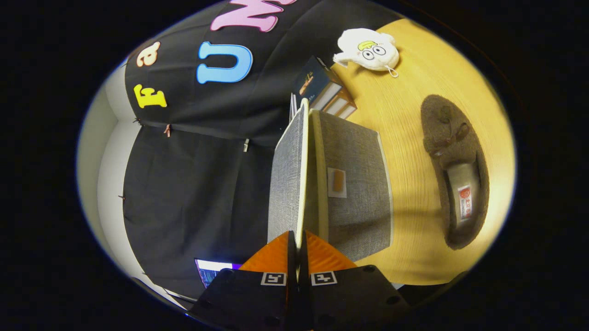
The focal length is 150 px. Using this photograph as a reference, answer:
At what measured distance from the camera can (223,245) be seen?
2.686 ft

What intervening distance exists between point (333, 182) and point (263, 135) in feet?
3.437

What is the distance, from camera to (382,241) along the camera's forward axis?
8.12 inches

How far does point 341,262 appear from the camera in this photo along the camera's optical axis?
0.081 m

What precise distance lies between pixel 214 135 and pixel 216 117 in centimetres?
21.2

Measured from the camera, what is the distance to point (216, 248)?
2.585 feet

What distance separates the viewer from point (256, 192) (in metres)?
1.048

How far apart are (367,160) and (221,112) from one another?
1.014 m

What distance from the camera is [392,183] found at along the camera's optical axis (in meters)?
0.257

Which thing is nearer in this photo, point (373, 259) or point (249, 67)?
point (373, 259)

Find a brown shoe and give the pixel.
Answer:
(455, 174)

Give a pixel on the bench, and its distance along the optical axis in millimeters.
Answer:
[409,115], 220 millimeters

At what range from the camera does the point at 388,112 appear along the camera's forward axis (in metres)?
0.273

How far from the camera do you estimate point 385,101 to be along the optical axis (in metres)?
0.278

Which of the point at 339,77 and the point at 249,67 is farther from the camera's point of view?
the point at 249,67

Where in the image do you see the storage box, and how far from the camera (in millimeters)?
(356, 184), 210 millimeters

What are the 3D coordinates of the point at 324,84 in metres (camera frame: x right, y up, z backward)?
(0.063, 0.238, -0.302)

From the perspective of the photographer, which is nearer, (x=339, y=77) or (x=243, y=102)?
(x=339, y=77)

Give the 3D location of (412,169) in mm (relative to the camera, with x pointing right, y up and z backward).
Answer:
(207, 4, -216)

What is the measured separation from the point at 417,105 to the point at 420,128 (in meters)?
0.056
